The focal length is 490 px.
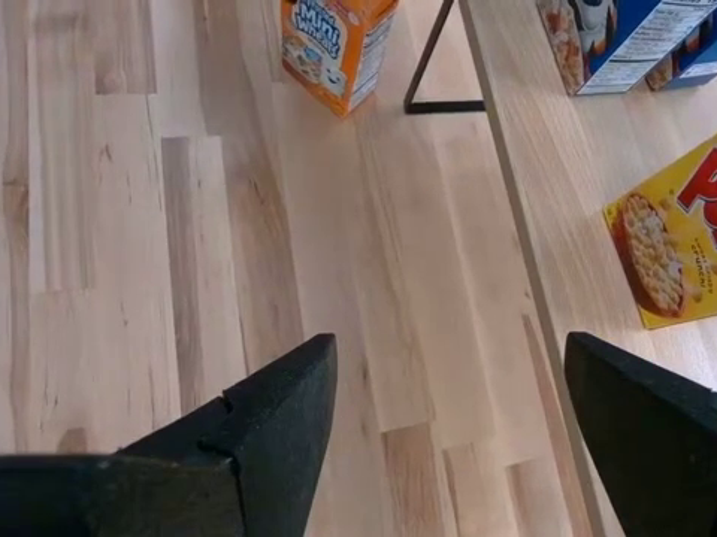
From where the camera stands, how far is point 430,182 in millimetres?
417

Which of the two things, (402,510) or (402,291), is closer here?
(402,510)

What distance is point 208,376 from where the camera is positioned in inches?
13.78

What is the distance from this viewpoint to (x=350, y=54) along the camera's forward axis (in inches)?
13.79

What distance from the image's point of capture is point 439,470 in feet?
1.16

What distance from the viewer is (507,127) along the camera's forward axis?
0.27 metres

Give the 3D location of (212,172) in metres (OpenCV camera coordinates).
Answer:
(-0.112, -0.075, 0.391)

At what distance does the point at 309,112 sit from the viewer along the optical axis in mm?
418

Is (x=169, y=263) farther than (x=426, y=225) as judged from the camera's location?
No

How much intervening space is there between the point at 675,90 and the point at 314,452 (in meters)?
0.33

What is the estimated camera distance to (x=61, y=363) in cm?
34.0

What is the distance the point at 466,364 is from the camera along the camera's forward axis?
14.89 inches

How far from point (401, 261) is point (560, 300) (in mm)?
168

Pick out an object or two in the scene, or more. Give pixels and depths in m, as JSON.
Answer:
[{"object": "light-wood shelf", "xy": [580, 194], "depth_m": 0.262}]

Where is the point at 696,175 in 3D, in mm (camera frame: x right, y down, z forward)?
(149, -41, 197)

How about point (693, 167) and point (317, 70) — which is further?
point (317, 70)

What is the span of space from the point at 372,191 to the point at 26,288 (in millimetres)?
255

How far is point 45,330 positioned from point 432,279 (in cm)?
27.5
